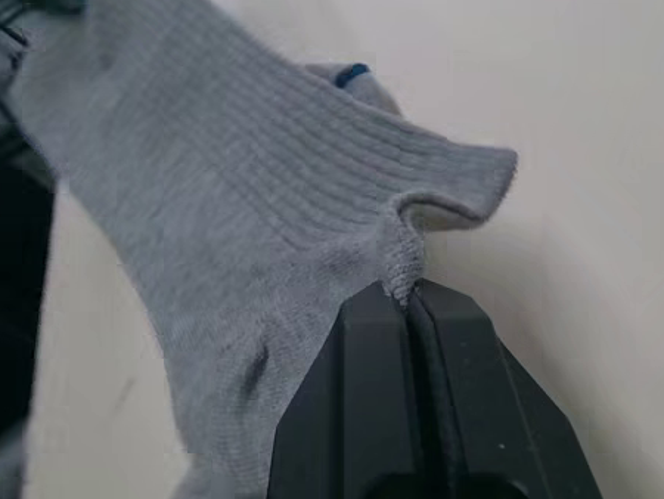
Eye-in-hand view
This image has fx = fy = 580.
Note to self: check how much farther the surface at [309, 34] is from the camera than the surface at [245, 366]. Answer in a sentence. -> The surface at [309, 34] sits 13.6 centimetres further back.
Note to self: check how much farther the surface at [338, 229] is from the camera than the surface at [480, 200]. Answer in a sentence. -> The surface at [338, 229] sits 2.3 centimetres further back.
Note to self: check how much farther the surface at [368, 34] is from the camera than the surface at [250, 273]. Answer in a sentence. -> The surface at [368, 34] sits 10.4 centimetres further back.
